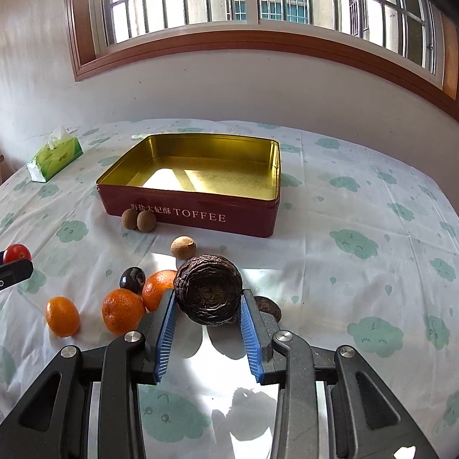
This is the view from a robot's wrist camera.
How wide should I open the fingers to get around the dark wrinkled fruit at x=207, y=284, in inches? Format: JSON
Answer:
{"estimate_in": 1.4}
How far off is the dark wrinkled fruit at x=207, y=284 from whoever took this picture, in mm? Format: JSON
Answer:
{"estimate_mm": 110}
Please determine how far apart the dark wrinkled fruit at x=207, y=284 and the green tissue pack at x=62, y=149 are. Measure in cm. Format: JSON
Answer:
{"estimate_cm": 52.6}
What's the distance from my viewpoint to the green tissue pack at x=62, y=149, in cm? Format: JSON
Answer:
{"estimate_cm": 41.2}
